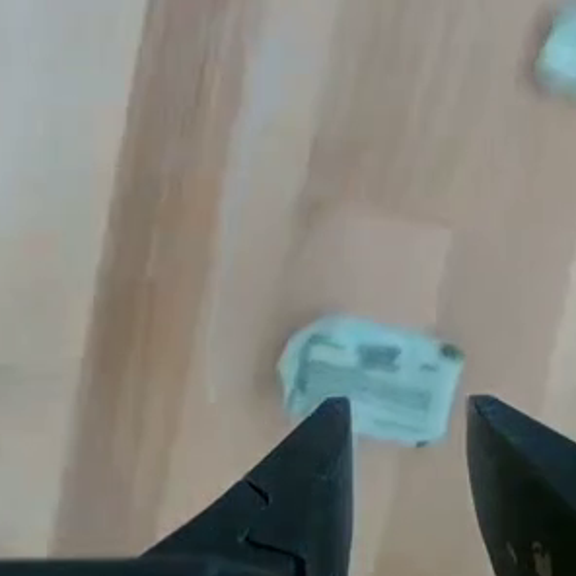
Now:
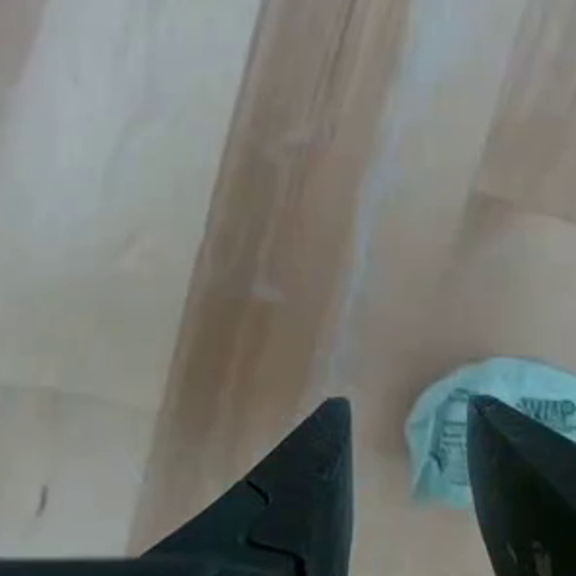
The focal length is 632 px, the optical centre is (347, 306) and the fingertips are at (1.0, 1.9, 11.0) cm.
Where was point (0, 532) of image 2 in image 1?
out of view
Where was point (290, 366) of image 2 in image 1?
[182, 330]
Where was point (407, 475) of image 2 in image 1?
[279, 405]
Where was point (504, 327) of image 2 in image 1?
[340, 292]
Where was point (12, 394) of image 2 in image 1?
out of view
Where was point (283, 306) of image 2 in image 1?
[167, 283]
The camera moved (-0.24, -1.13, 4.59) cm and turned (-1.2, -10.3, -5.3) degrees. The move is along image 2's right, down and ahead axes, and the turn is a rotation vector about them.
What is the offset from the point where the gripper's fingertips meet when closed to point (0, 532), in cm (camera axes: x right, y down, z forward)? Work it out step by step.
Same point in image 1: out of view, so can't triangulate
Estimated depth ≈ 11.8 cm
Right of the camera = (x - centre x) × depth / focal length = (0 - 347) × 11.8 / 632 = -6.5 cm
Down from the camera = (y - centre y) × depth / focal length = (532 - 306) × 11.8 / 632 = 4.2 cm
From the fingertips = (right, down, depth) - fingertips = (-6.5, 4.2, 11.8) - (1.0, 1.9, 11.0) = (-7.5, 2.3, 0.8) cm
Between the fingers? no
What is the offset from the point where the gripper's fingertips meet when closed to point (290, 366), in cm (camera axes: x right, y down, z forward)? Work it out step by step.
Same point in image 1: (182, 330)
Lens distortion: small
Corrected for the turn = (182, 330) rotated by (1.2, 10.3, 5.3) degrees = (298, 307)
Shift in y = 307 - 366 = -59 px
Pixels from centre = 307 - 306 = 1 px
Depth = (focal length × move down - pixels from centre × move ahead) / shift = (632 × (-1.13) - 1 × 4.59) / (-59) = (-714.16 - 4.59) / (-59) = -718.75 / (-59) = 12.2 cm
Right of the camera = (x - centre x) × depth / focal length = (290 - 347) × 12.2 / 632 = -1.1 cm
Down from the camera = (y - centre y) × depth / focal length = (366 - 306) × 12.2 / 632 = 1.2 cm
From the fingertips = (right, down, depth) - fingertips = (-1.1, 1.2, 12.2) - (1.0, 1.9, 11.0) = (-2.1, -0.7, 1.2) cm
Between the fingers? maybe
